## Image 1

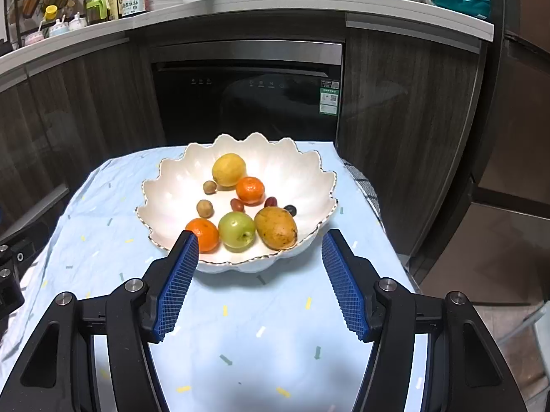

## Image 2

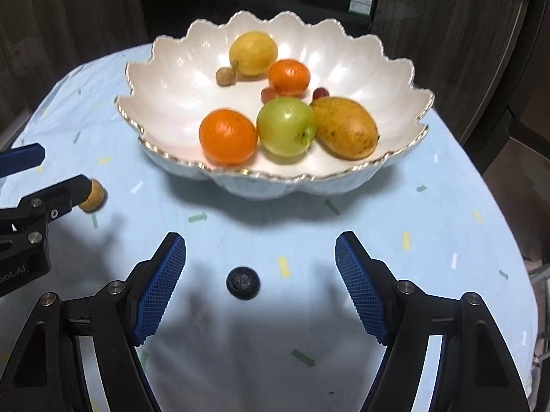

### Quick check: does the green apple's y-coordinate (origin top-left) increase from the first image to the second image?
no

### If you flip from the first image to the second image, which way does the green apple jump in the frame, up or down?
up

